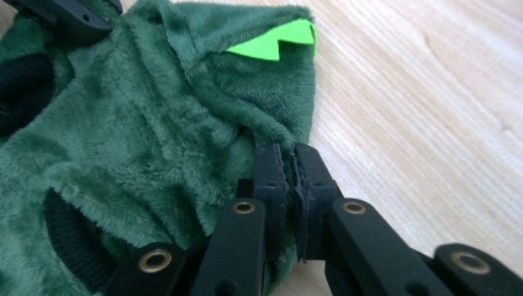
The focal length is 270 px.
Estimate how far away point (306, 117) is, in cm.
9.8
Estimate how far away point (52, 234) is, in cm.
7.3
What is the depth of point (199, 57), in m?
0.101
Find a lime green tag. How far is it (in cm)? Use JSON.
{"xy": [296, 32], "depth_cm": 9.9}
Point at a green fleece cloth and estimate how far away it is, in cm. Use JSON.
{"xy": [153, 125], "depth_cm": 9.0}
